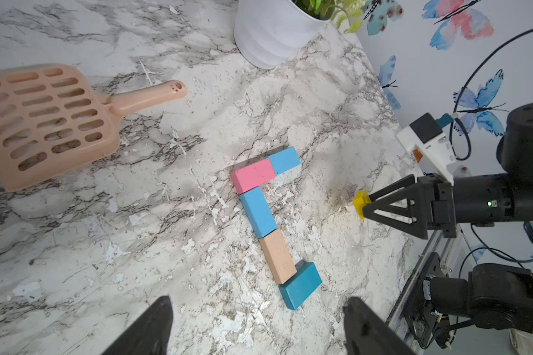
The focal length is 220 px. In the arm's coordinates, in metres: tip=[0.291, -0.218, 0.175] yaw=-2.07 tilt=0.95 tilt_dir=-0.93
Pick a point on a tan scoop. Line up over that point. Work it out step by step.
Tan scoop: at (37, 125)
Going straight down, the gripper lands at: (177, 284)
Offset right in the image ~ -0.135 m
Offset up in the image ~ 0.121 m
Image right, in the arm's axes = (cos(yaw), sin(yaw)) = (cos(-2.07), sin(-2.07)) = (-0.479, -0.878)
Image up, in the arm's axes = (-sin(yaw), cos(yaw)) = (0.878, -0.479)
Move = offset right * image right + offset up * image up = -0.135 * (-0.479, -0.878) + 0.121 * (0.878, -0.479) = (0.171, 0.061) m
Goal = tip + move = (0.291, -0.218) + (0.171, 0.061) = (0.462, -0.157) m
Length of the move = sqrt(0.171**2 + 0.061**2) = 0.182 m
Lined up already (within 0.02 m)? 0.182 >= 0.02, so no
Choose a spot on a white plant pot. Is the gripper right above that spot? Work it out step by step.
White plant pot: at (265, 33)
Going straight down, the gripper lands at: (177, 284)
Offset right in the image ~ 0.067 m
Offset up in the image ~ 0.304 m
Image right, in the arm's axes = (cos(yaw), sin(yaw)) = (cos(-2.07), sin(-2.07)) = (-0.479, -0.878)
Image up, in the arm's axes = (-sin(yaw), cos(yaw)) = (0.878, -0.479)
Move = offset right * image right + offset up * image up = 0.067 * (-0.479, -0.878) + 0.304 * (0.878, -0.479) = (0.235, -0.204) m
Goal = tip + move = (0.291, -0.218) + (0.235, -0.204) = (0.526, -0.422) m
Length of the move = sqrt(0.235**2 + (-0.204)**2) = 0.311 m
Lined up (within 0.02 m)? 0.311 >= 0.02, so no
